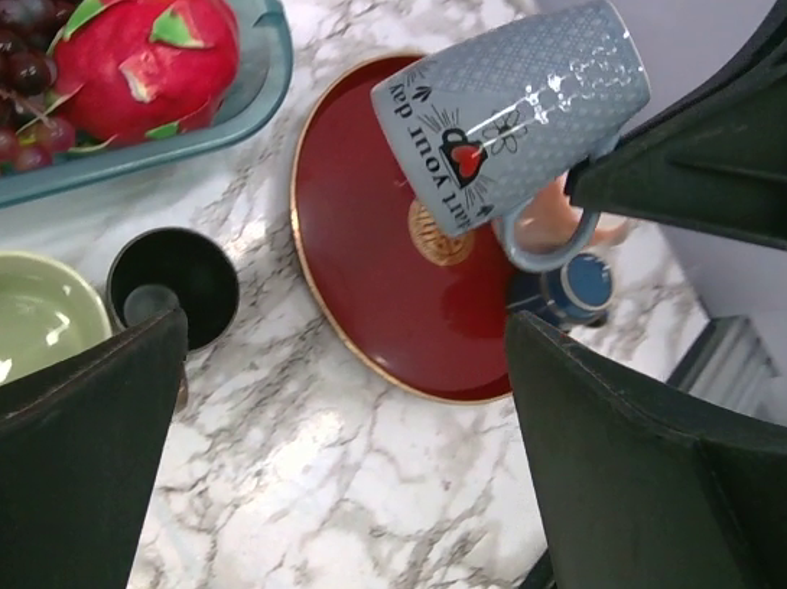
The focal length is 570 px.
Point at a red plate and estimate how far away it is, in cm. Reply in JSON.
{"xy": [410, 295], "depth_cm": 46.2}
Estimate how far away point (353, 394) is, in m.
0.422
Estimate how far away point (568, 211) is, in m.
0.450
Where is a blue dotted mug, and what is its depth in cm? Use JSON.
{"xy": [487, 119], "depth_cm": 19.5}
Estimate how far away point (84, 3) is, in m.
0.305
